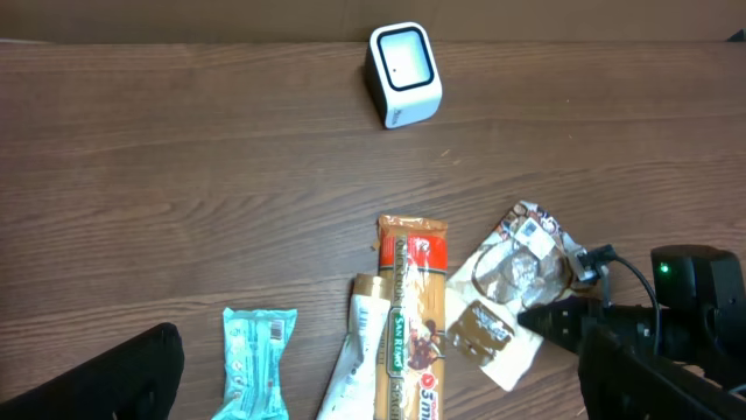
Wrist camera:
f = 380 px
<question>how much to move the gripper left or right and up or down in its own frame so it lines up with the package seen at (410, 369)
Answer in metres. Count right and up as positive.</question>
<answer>[0.043, -0.293]</answer>
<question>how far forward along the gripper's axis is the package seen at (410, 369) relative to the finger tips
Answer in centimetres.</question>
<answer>24.9</answer>
